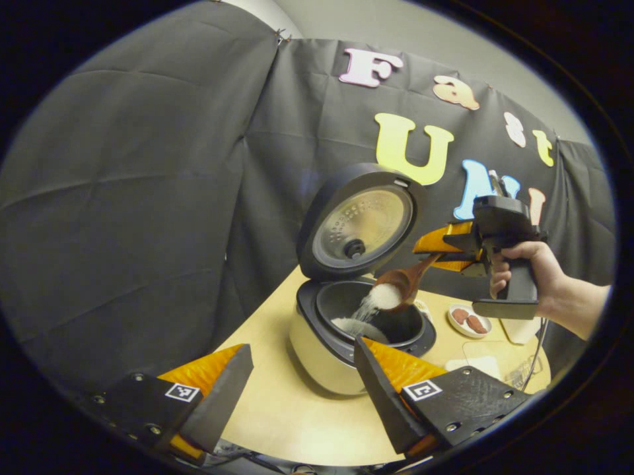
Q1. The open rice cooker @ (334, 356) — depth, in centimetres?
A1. I'd say 25.4 cm.

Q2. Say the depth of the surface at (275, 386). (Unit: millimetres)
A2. Somewhere near 290 mm.

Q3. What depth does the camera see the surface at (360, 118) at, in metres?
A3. It's 0.736 m away.

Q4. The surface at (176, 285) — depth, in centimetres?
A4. Estimated at 62.7 cm.

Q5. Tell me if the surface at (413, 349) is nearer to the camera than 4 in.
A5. Nope

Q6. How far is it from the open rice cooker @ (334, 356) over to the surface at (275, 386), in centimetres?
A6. About 16.2 cm.

